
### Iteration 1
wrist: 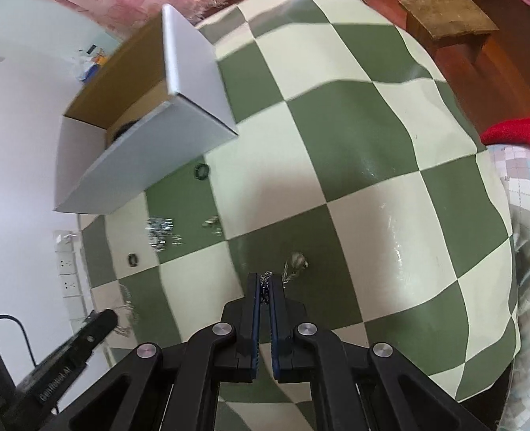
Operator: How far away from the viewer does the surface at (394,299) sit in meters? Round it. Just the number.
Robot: 0.13
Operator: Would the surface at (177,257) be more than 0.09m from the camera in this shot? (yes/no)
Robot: Yes.
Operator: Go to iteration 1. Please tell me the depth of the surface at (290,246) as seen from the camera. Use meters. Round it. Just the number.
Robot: 0.16
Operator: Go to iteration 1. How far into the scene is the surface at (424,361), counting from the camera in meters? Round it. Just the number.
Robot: 0.13

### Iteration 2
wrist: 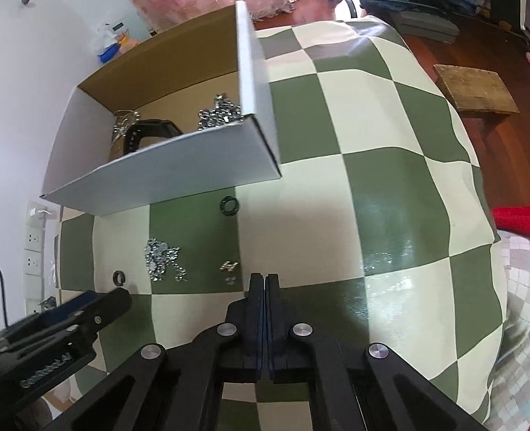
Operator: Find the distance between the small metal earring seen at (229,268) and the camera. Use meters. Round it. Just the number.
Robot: 0.15
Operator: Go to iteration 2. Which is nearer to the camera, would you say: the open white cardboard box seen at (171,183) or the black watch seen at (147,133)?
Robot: open white cardboard box
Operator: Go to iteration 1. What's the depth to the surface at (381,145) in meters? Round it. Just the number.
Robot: 0.14
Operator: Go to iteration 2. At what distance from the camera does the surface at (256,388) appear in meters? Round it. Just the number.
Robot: 0.13
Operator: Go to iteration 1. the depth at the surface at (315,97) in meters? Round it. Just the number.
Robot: 0.15
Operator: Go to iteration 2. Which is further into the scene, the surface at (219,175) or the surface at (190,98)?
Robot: surface at (190,98)
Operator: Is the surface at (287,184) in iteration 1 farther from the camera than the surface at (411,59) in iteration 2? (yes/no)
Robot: No.
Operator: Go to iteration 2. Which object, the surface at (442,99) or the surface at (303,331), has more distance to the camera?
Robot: surface at (442,99)
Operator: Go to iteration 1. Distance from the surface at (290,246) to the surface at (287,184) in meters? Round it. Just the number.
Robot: 0.04
